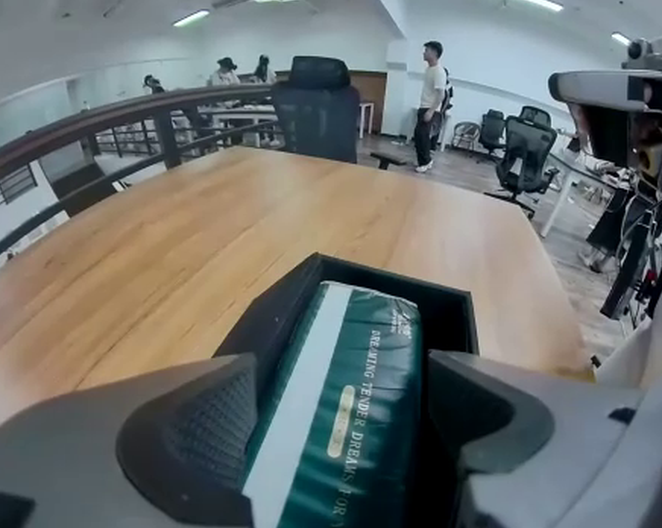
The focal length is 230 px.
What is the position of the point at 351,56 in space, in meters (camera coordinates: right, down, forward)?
(0.393, -4.382, 3.755)

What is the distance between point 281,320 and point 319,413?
51 mm

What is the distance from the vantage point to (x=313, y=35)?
3595 mm

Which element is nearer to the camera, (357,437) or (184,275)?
(357,437)

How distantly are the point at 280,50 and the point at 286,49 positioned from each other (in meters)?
0.16

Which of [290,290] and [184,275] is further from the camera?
[184,275]

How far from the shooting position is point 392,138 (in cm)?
456.9

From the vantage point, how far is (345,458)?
0.08 meters

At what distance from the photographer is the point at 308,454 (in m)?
0.08

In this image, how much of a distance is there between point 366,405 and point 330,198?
424 mm

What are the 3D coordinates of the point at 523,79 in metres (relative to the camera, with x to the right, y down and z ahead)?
(3.598, -3.414, 2.684)

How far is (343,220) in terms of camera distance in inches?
15.71

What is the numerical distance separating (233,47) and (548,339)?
7.21 metres

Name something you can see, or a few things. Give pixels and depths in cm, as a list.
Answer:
- dark green packet (348,354): 11.3 cm

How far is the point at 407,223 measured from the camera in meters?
0.40

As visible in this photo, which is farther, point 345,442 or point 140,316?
point 140,316

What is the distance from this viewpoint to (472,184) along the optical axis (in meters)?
2.80

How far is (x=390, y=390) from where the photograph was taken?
0.10 meters
